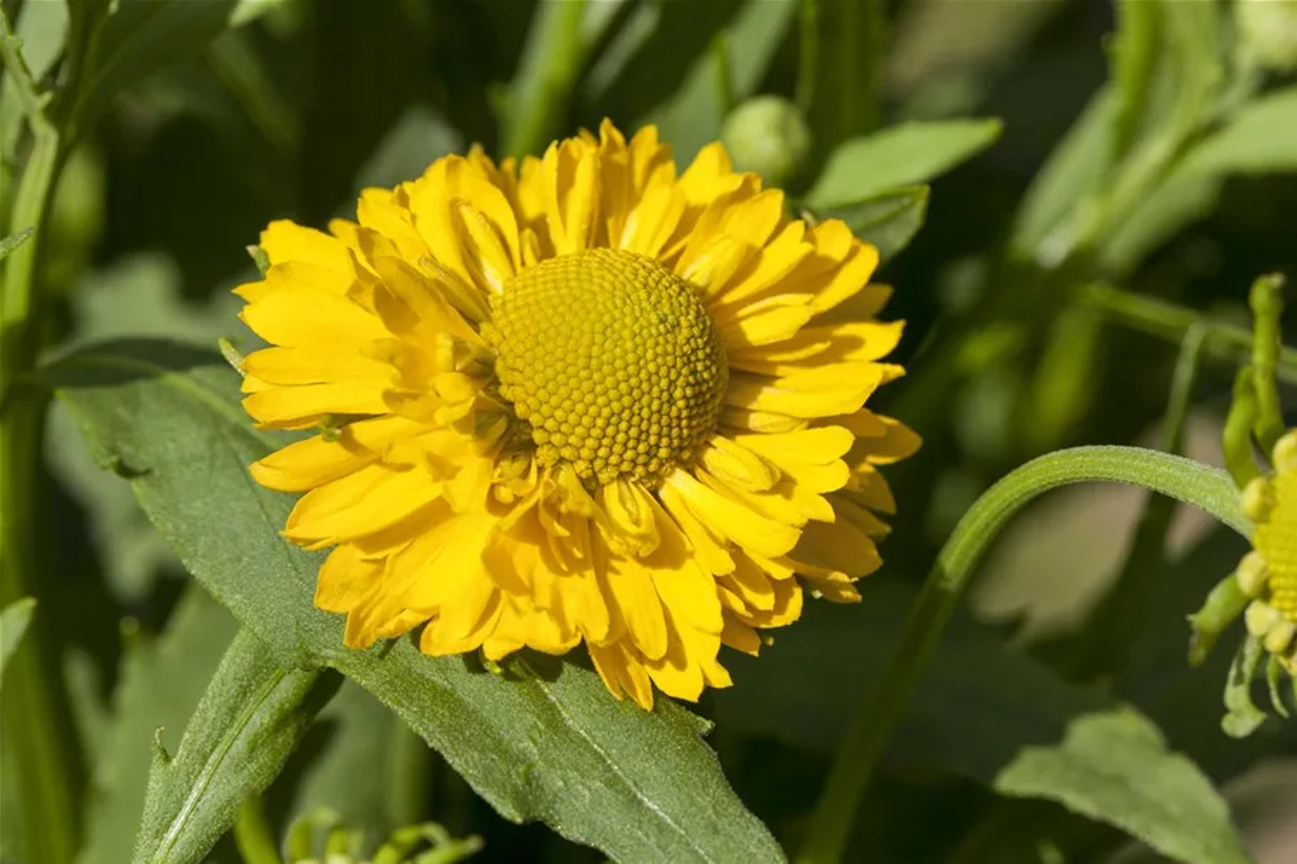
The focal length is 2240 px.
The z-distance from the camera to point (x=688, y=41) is 24.1 cm.
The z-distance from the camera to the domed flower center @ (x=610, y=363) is 17.9 cm.
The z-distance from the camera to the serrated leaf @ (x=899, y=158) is 21.8 cm.
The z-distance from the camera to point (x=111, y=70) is 19.1 cm.
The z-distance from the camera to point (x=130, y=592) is 26.0 cm.
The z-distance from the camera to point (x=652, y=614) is 16.9 cm.
